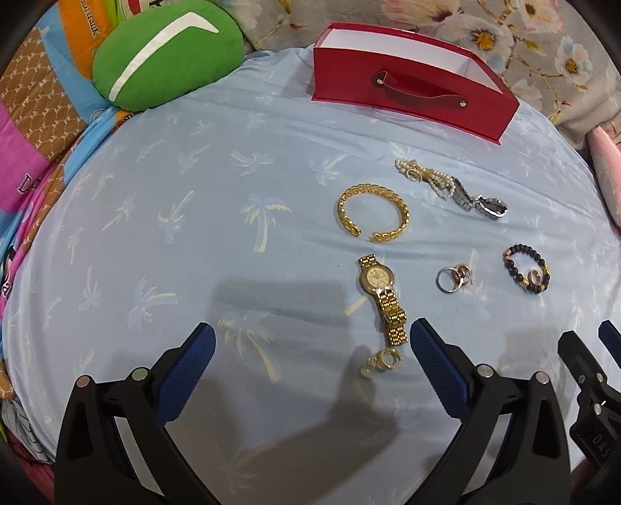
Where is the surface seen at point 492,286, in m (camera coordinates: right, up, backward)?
(0.154, -0.029, -0.157)

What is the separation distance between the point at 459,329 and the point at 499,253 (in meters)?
0.093

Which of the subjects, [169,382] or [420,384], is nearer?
[169,382]

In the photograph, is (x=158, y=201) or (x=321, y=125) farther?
(x=321, y=125)

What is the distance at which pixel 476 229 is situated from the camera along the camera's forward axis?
186mm

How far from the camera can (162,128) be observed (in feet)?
0.957

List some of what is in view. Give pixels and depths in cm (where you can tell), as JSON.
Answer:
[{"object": "light blue palm-print sheet", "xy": [193, 232], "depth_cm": 18.5}, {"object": "red open box", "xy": [408, 104], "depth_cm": 26.7}, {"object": "gold bangle", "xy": [372, 214]}, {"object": "green cushion", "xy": [167, 58]}, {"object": "pearl strand", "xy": [425, 177]}, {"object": "silver watch", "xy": [481, 202], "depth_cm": 19.5}]

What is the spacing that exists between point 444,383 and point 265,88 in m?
0.444

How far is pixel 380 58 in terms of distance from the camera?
0.232 metres

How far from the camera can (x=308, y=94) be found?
326 mm

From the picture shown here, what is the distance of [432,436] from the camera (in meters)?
0.105

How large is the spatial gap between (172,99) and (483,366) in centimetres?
58.5

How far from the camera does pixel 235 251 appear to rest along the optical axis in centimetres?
17.6

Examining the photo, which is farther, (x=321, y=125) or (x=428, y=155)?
(x=321, y=125)

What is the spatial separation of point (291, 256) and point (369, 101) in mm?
283

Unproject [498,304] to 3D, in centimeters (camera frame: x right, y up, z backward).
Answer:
(15.5, -4.3, -14.9)

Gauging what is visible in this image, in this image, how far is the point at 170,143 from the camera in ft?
0.865

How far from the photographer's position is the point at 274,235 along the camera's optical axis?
0.183 m
